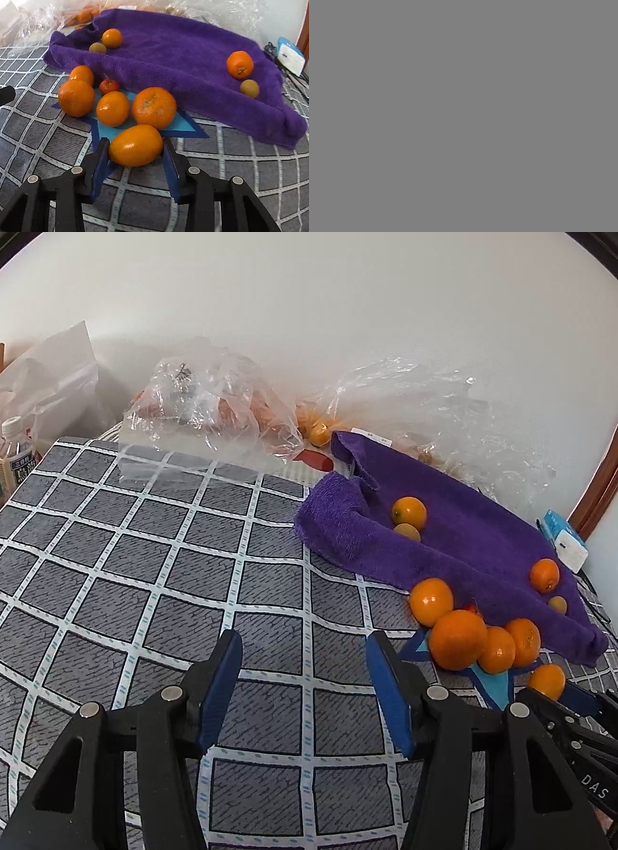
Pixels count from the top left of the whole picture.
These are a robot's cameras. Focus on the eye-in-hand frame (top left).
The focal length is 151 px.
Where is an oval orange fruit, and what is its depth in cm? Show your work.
Position in the image: (134, 145)
Endpoints: (110, 158), (161, 135)
Size in pixels = √((161 - 110)² + (158 - 135)²) = 56 px
True size ≈ 4.0 cm
Distance from the camera = focal length × true size / size in pixels = 151 × 4.0 / 56 = 10.8 cm
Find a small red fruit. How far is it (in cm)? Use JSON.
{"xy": [109, 86], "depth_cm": 15.8}
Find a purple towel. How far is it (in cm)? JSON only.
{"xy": [172, 52], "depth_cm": 22.6}
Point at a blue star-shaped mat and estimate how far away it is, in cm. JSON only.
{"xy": [181, 123], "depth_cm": 14.7}
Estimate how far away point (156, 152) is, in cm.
10.3
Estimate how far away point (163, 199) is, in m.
0.098
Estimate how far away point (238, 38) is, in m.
0.230
